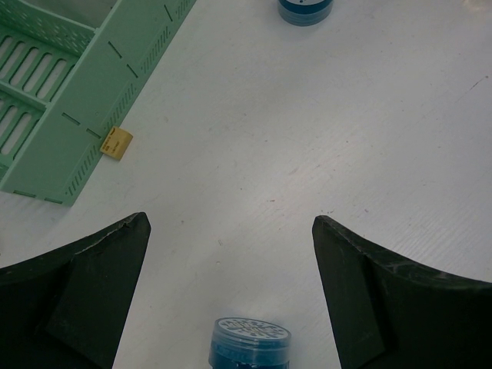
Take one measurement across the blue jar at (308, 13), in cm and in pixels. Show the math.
Real size ~ 5.6 cm
Edge pixels: (279, 13), (329, 13)
Size in pixels = 329 - 279 = 50 px
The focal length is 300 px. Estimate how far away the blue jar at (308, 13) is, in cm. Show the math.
Depth = focal length * real size / size in pixels = 300 * 5.6 / 50 = 33.6 cm
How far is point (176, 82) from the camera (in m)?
0.349
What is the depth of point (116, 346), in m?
0.115
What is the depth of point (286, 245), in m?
0.290
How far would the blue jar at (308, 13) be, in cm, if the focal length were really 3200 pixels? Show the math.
Depth = focal length * real size / size in pixels = 3200 * 5.6 / 50 = 358.4 cm
